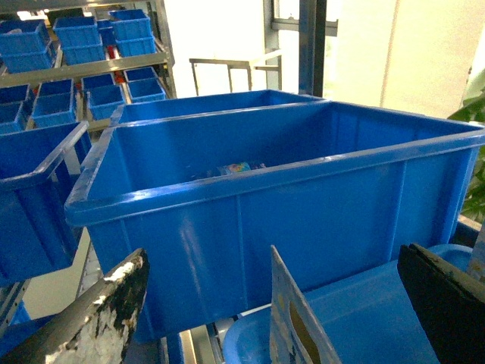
How far off is the blue bin at (386, 171) from the hand's fingertips? Answer: 26.8 cm
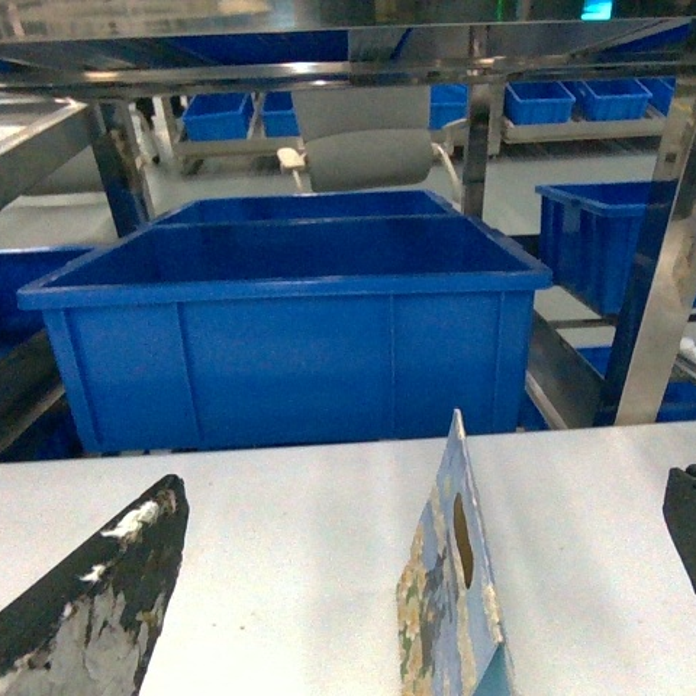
How far off is the blue bin at (253, 334) from the hand's fingertips? Answer: 44.2 cm
